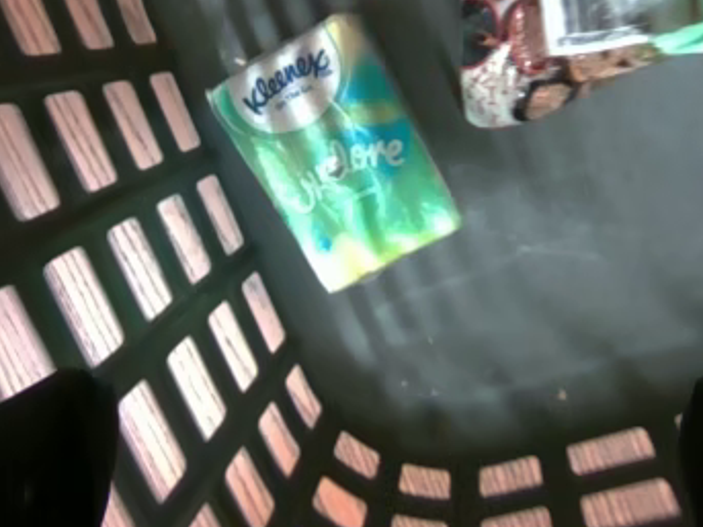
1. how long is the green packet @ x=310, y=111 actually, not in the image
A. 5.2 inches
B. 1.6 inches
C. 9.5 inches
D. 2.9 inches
D. 2.9 inches
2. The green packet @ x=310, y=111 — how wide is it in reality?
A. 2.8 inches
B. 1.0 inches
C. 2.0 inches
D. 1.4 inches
C. 2.0 inches
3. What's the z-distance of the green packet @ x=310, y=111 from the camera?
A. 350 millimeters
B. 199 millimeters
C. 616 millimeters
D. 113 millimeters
B. 199 millimeters
